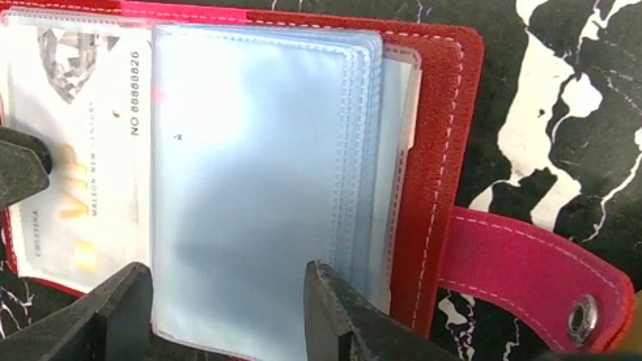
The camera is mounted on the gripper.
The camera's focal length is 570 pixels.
(1) Seen from the camera, is the motion left or right when the hand shifts sideways from where the pale credit card @ [73, 67] is to where the red wallet is?
Solution: right
(2) A curtain drawn across the picture starting from the left side would cover which first, the pale credit card @ [73, 67] or the red wallet?
Solution: the pale credit card
(3) Ranked by vertical place in the image, with rank 1 nearest the top edge, which of the pale credit card @ [73, 67] or the red wallet has the higher-numbered rank?
Solution: the red wallet
